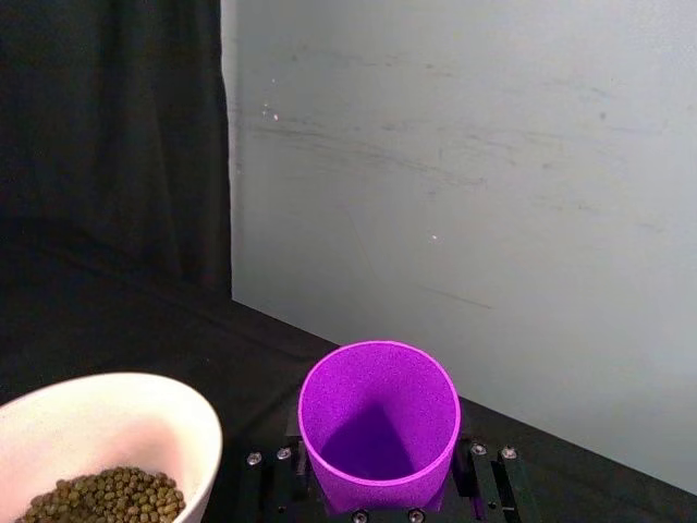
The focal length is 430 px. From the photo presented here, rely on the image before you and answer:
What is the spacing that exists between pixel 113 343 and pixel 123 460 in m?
0.172

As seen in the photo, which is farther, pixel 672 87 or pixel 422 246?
pixel 422 246

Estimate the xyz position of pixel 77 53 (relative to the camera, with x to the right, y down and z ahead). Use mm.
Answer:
(-429, -331, 675)

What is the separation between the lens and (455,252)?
662 mm

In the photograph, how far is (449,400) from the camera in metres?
0.146

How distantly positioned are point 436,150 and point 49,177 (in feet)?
2.073

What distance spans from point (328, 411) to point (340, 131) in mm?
601

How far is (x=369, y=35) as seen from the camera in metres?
0.631

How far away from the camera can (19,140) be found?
67.4cm

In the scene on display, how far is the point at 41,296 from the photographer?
0.482m

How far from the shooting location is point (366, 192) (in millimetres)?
707

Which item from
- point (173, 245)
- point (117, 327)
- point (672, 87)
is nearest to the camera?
point (117, 327)

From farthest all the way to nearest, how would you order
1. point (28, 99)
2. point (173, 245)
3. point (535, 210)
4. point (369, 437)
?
point (173, 245) > point (28, 99) > point (535, 210) > point (369, 437)

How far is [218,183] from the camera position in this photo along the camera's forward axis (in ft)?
2.584

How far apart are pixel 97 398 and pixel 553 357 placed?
0.597 meters

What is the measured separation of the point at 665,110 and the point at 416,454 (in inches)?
20.90

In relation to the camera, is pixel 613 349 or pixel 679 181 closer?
pixel 679 181

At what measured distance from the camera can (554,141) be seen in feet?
1.813

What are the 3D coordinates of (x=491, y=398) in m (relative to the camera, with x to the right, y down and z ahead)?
(0.238, 0.225, 0.706)

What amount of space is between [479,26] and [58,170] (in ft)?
2.271

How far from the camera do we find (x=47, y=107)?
0.683 meters

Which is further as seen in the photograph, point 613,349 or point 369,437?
point 613,349

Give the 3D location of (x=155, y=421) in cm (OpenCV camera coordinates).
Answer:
(-12.1, 10.0, 26.7)
